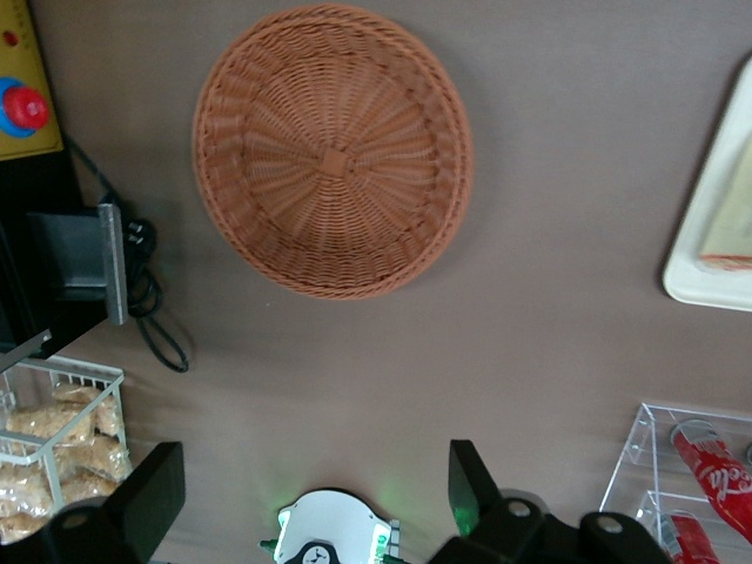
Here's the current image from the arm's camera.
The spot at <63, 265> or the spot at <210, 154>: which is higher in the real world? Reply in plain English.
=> It's the spot at <63, 265>.
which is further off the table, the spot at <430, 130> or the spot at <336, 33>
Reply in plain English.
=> The spot at <336, 33> is higher.
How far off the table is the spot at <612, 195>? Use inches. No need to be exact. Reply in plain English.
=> It's 0 inches up.
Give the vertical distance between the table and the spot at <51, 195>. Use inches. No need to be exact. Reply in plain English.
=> It's 2 inches up.
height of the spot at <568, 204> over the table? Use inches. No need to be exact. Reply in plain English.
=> Its height is 0 inches.
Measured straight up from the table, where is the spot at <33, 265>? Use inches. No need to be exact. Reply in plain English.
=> It's 4 inches up.
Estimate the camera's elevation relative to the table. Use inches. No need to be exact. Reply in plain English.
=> It's 20 inches up.
